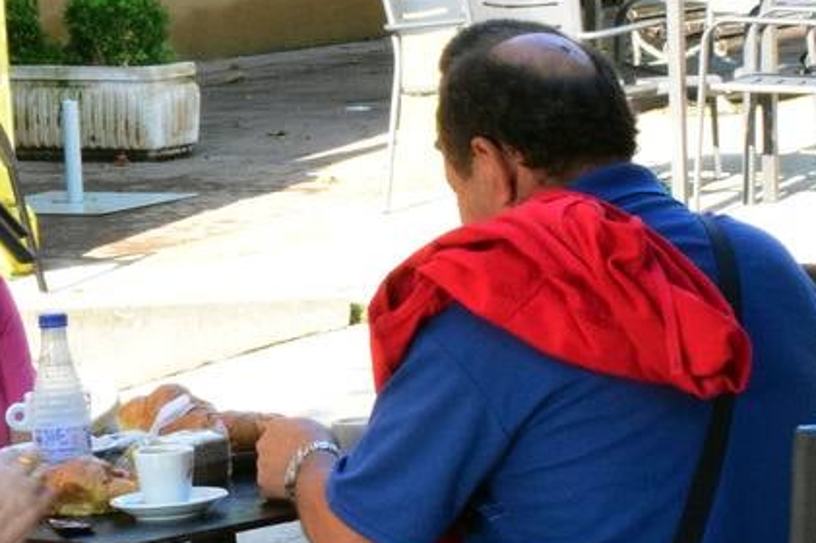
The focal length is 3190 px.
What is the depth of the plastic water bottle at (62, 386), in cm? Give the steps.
Opposite edges: (41, 313), (66, 461)
True size ≈ 18.9 cm
Apparent size = √((66 − 41)² + (461 − 313)²) = 150 px
Depth = focal length × true size ÷ apparent size = 3190 × 18.9 ÷ 150 = 401.9 cm
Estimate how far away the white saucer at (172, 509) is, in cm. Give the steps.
Opposite edges: (112, 509), (226, 498)
True size ≈ 13.4 cm
Apparent size = √((226 − 112)² + (509 − 498)²) = 115 px
Depth = focal length × true size ÷ apparent size = 3190 × 13.4 ÷ 115 = 371.7 cm
